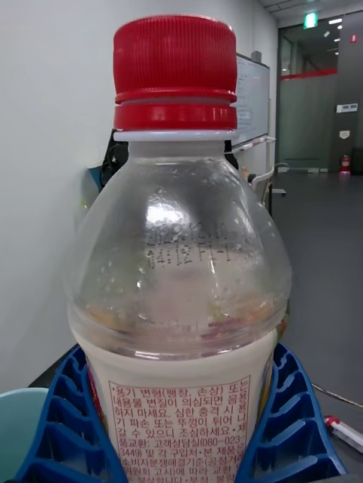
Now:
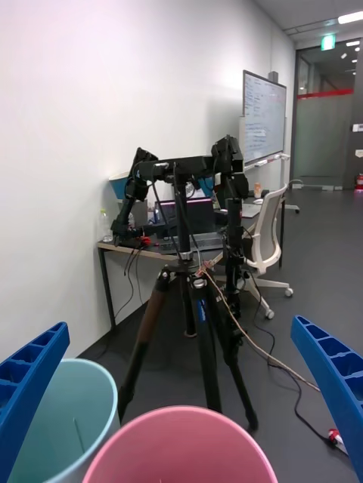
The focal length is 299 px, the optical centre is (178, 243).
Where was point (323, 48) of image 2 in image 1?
[305, 26]
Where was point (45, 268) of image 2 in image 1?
[23, 265]
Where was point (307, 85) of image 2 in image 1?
[290, 66]
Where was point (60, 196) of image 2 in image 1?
[35, 187]
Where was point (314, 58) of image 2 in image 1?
[296, 37]
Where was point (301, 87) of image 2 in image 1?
[284, 68]
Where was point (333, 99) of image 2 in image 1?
[316, 79]
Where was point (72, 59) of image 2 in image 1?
[39, 35]
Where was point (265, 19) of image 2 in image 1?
out of view
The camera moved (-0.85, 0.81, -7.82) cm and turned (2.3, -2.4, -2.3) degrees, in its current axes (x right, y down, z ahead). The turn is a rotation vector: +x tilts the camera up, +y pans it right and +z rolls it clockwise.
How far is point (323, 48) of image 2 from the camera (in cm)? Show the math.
Match in image 1: (305, 26)
Lens distortion: too large to triangulate
Depth by eye ≈ 524.3 cm
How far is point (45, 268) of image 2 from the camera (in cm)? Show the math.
Match in image 1: (23, 265)
Lens distortion: small
With the camera's turn undone = (23, 265) rotated by (-2.3, 2.4, 2.3) degrees = (37, 271)
Parallax in x = 37 − 45 = -8 px, too small to triangulate
Depth by eye ≈ 159.4 cm
